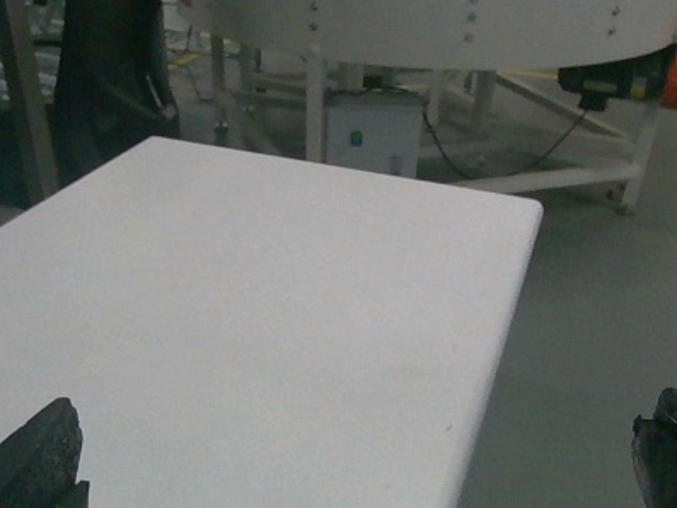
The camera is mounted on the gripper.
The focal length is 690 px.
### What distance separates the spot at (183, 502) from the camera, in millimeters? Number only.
388

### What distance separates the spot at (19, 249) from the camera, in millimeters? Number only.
631

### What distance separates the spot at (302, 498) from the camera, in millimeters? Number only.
393

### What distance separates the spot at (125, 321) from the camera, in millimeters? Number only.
541

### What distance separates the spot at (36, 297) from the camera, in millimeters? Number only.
566

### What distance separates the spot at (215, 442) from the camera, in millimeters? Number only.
430

